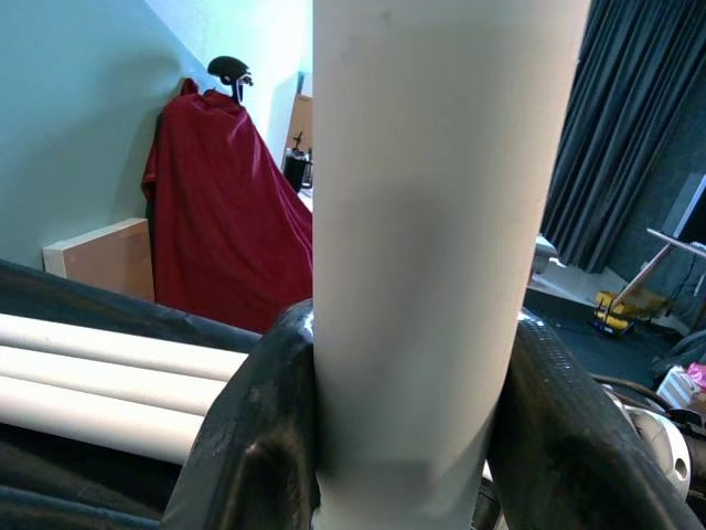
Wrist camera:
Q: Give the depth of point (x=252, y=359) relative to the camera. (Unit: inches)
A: approx. 2.7 inches
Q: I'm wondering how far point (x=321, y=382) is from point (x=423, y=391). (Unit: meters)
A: approx. 0.017 meters
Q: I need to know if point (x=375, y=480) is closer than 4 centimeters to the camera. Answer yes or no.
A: no
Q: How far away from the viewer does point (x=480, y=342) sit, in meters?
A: approx. 0.061 meters
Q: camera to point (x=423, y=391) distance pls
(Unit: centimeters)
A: approx. 6.2 centimeters
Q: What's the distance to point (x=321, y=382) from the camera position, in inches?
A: approx. 2.7 inches
